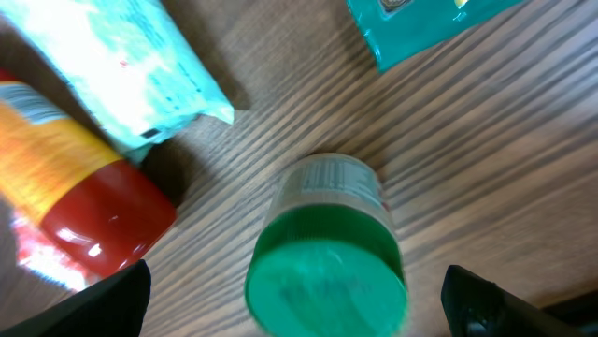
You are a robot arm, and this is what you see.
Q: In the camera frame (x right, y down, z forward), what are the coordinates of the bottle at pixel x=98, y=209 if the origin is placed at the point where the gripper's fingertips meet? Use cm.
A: (-10.4, -1.3, 6.4)
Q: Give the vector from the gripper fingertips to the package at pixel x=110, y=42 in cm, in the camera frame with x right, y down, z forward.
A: (-8.6, -9.3, 4.5)
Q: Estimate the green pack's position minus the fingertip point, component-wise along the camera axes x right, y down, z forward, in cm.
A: (4.9, -9.9, 4.2)
